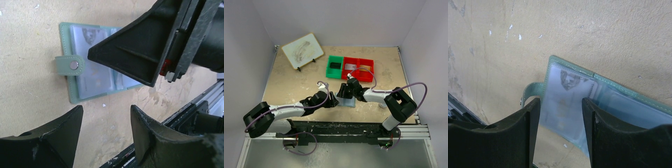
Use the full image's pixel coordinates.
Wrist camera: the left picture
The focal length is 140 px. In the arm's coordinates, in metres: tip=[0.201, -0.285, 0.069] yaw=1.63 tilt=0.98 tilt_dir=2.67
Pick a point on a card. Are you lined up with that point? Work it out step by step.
Card: pixel (92, 71)
Where the gripper would land if lowered straight down: (84, 101)
Offset right in the image ≈ 0.011 m
Offset up in the image ≈ 0.042 m
Image right, in the arm's axes = (cos(yaw), sin(yaw)) = (cos(1.63), sin(1.63)) = (-0.059, 0.998)
Image up, in the arm's axes = (-sin(yaw), cos(yaw)) = (-0.998, -0.059)
Move = offset right · image right + offset up · image up = 0.011 · (-0.059, 0.998) + 0.042 · (-0.998, -0.059) = (-0.043, 0.009) m
Target = tip + move = (0.201, -0.285) + (-0.043, 0.009) = (0.158, -0.276) m
Length of the move = √((-0.043)² + 0.009²) = 0.044 m
Lined up (within 0.02 m)? 0.044 ≥ 0.02, so no
